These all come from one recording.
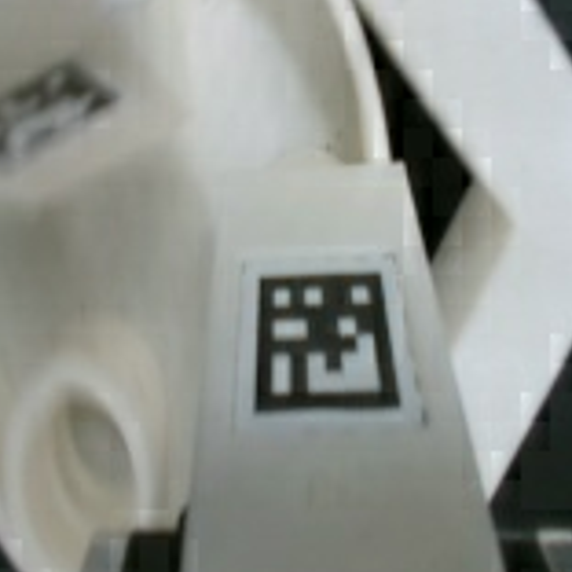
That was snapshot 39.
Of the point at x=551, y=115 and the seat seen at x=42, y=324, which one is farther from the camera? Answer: The seat seen at x=42, y=324 is the farther one.
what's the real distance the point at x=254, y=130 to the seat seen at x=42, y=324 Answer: My estimate is 0.059m.
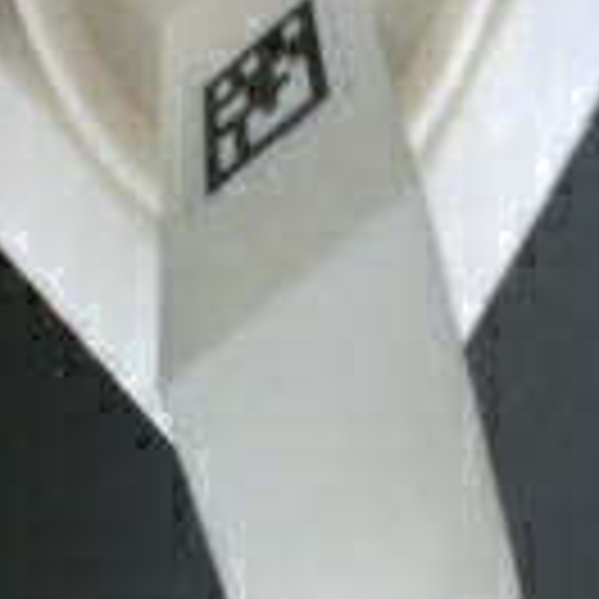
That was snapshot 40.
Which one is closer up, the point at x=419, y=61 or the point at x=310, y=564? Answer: The nearer one is the point at x=310, y=564.
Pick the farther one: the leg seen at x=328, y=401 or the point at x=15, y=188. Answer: The point at x=15, y=188 is more distant.
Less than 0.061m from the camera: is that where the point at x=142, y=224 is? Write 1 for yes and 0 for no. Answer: 0
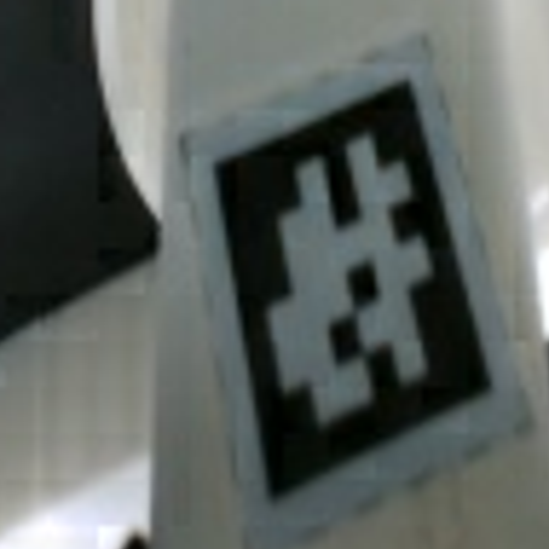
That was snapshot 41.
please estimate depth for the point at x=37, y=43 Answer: Roughly 0.187m from the viewpoint.
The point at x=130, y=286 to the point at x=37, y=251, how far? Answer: I'd say 0.022m.
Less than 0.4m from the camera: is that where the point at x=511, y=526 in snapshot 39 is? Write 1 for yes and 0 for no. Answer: 1
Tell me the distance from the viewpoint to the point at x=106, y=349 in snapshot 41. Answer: Maybe 0.219m.
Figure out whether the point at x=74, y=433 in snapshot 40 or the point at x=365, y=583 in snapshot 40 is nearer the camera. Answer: Closer: the point at x=365, y=583 in snapshot 40
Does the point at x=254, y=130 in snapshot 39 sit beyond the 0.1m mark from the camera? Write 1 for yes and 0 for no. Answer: 1
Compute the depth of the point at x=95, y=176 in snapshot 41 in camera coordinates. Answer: About 0.208m.
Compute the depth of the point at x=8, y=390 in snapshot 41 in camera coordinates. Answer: Its depth is about 0.225m.
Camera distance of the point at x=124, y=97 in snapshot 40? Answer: Close to 0.158m.
